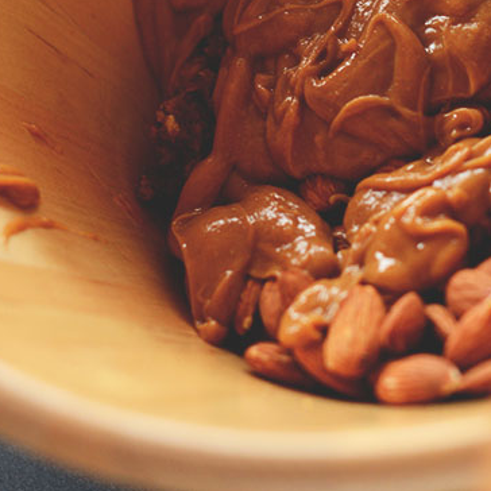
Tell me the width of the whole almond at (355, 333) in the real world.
0.4 inches
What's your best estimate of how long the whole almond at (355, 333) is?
0.8 inches
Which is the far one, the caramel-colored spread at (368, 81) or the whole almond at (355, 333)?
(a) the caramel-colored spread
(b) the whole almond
(a)
